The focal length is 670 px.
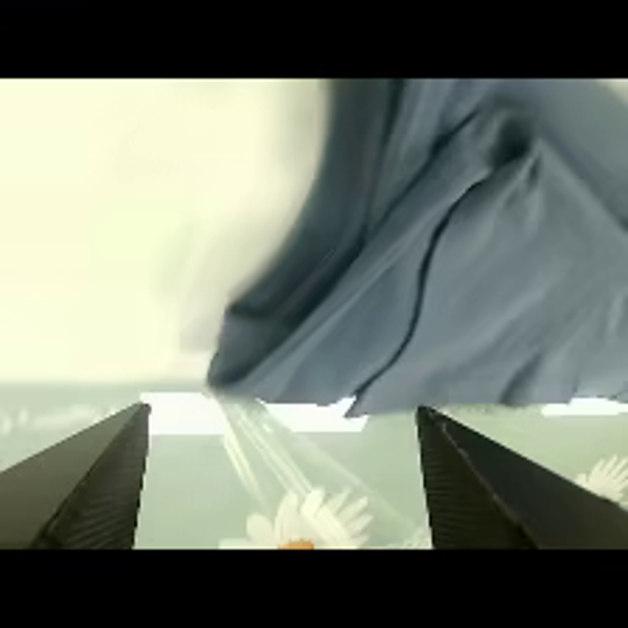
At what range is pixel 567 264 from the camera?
379mm

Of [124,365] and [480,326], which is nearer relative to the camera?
[124,365]

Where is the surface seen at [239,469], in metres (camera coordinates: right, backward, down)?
(-0.026, -0.336, 0.072)

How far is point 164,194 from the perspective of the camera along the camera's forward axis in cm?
23.8

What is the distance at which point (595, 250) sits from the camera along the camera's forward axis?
384 millimetres

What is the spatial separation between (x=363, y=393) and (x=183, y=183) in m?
0.154

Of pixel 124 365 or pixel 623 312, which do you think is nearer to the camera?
pixel 124 365

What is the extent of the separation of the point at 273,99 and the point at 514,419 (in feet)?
0.973

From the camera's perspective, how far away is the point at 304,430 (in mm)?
346

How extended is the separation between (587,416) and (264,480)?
0.276 m

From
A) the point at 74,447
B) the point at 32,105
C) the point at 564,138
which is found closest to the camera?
the point at 74,447

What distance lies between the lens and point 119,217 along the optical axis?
234mm

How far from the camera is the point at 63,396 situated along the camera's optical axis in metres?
0.260

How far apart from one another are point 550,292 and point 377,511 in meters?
0.169

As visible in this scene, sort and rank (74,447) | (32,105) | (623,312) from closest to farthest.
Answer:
(74,447) < (32,105) < (623,312)

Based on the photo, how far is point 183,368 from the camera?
283mm

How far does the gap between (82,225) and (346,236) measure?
0.345ft

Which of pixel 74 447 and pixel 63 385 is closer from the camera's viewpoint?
pixel 74 447

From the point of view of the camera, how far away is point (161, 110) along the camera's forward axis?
22.3 centimetres

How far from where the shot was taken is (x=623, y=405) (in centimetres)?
51.9

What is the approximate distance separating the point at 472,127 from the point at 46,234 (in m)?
0.175

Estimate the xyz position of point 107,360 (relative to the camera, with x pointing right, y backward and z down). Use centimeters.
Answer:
(-7.2, -26.2, 1.4)

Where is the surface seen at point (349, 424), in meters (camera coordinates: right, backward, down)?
(0.030, -0.363, 0.054)
